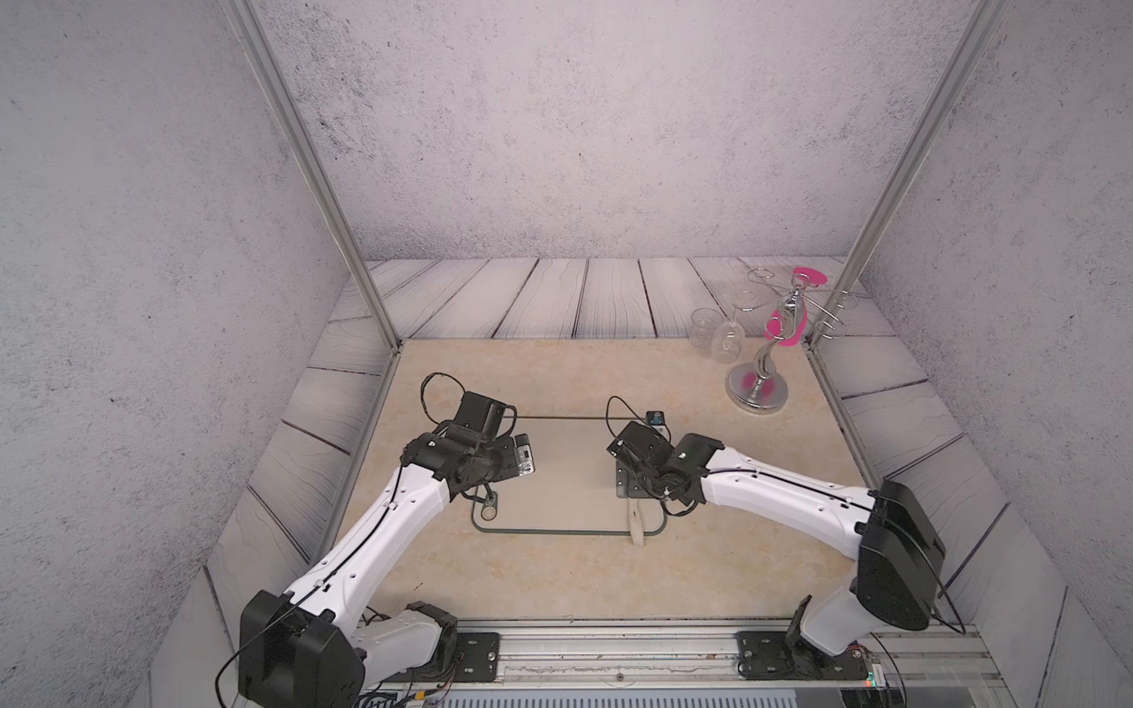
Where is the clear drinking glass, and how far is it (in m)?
(702, 320), 1.219 m
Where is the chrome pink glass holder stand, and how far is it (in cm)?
(750, 388), 111.8 cm
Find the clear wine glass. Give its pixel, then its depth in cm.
(727, 339), 103.7 cm
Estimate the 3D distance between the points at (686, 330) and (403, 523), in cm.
95.8
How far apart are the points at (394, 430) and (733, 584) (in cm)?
80.1
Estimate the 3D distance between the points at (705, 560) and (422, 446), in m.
0.595
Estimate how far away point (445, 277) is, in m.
1.124
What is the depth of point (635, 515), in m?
0.880
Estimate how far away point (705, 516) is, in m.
0.909
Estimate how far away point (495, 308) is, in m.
1.197
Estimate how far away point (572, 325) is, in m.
1.240
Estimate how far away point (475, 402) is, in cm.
62.6
